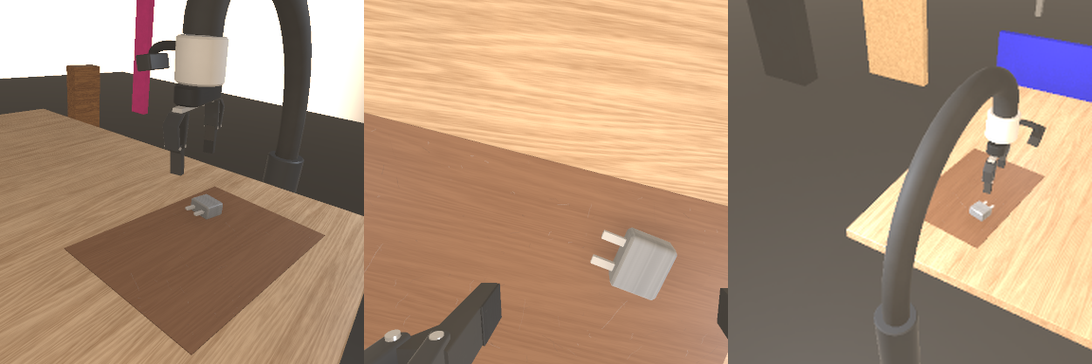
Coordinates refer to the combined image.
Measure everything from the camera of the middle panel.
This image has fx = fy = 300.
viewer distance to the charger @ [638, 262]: 209 millimetres
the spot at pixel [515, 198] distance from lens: 241 millimetres
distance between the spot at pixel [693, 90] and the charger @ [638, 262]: 133 millimetres
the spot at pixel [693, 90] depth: 208 millimetres
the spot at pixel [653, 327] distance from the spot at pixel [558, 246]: 112 millimetres
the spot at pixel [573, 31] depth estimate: 216 millimetres
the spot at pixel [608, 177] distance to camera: 227 millimetres
